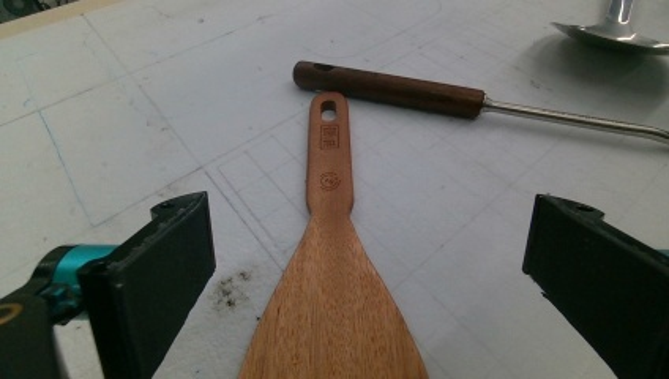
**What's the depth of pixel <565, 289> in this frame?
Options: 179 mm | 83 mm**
83 mm

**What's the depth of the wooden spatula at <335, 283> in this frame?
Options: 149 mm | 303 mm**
149 mm

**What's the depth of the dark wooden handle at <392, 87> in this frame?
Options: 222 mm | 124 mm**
222 mm

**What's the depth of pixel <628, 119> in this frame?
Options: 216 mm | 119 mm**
216 mm

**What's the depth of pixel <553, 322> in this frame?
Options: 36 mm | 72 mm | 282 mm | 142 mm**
142 mm

